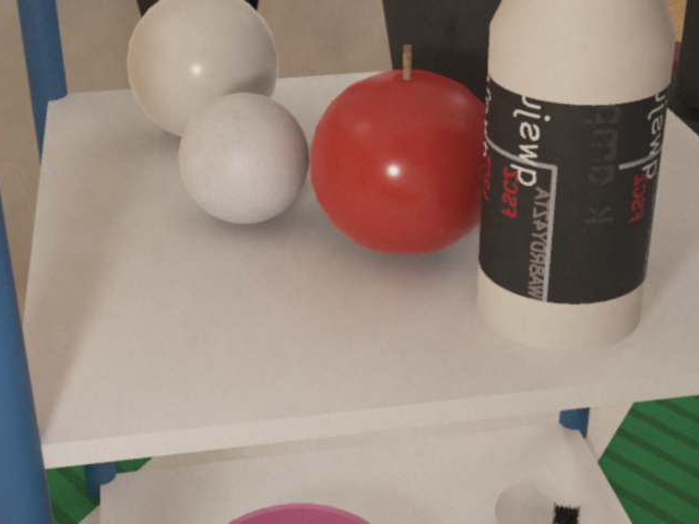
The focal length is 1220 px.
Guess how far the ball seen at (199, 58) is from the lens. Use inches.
17.0 inches.
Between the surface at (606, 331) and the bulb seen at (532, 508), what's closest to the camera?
The surface at (606, 331).
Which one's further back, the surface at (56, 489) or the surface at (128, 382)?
The surface at (56, 489).
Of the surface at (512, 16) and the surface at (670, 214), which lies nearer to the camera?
The surface at (512, 16).
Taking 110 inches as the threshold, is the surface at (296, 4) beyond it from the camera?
No.
